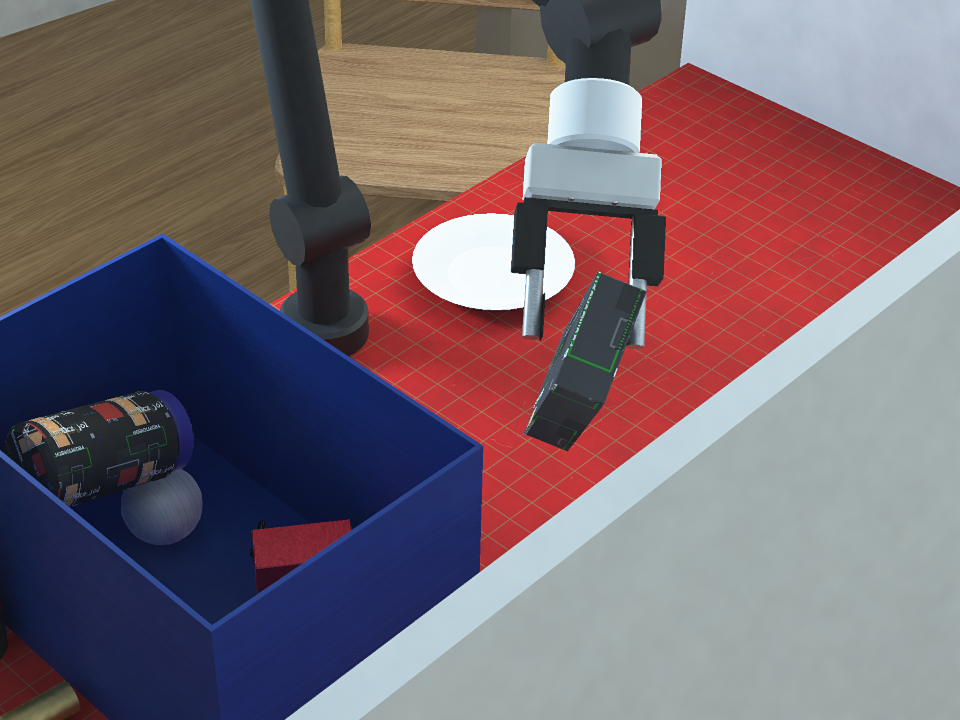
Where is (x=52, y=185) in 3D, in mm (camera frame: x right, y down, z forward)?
(-843, -344, 3547)

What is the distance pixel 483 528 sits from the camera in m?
1.581

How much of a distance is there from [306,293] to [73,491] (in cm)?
38.3

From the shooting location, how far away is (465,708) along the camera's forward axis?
29.27 inches

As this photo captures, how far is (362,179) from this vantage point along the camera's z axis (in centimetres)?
276.4

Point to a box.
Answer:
(585,361)

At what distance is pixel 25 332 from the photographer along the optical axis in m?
1.466

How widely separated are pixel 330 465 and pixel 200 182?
215.0 centimetres

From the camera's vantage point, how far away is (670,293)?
185.0 cm

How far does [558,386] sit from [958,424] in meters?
0.315

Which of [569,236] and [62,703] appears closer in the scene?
[62,703]

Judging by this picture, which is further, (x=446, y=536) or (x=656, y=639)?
(x=446, y=536)

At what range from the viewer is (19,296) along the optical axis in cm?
326.9

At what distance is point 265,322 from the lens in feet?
4.835

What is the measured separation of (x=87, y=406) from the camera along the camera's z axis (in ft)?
4.787

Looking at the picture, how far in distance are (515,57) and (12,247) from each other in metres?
1.040

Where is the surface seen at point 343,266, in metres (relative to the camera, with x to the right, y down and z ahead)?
(-0.130, -0.089, 1.714)

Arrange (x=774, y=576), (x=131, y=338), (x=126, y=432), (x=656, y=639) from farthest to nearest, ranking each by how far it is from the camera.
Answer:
(x=131, y=338) > (x=126, y=432) > (x=774, y=576) > (x=656, y=639)

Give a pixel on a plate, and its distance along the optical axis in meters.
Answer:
(482,262), 1.878 meters
